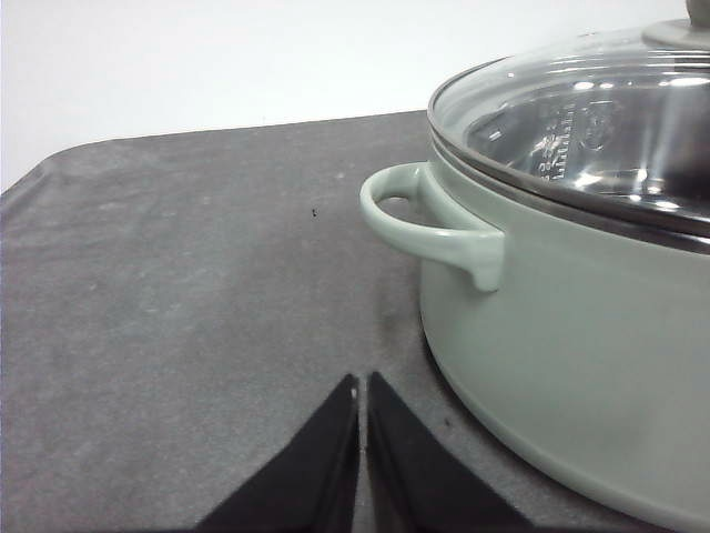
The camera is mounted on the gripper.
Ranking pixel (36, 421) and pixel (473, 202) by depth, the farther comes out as pixel (36, 421).
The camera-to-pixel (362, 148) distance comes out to 24 in.
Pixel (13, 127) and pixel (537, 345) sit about 30 in from each other.
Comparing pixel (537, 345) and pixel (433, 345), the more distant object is pixel (433, 345).
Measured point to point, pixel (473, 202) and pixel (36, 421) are 10 in apart.
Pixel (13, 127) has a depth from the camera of 26 in.
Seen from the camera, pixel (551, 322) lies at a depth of 7 in.
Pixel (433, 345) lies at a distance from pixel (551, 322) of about 4 in.
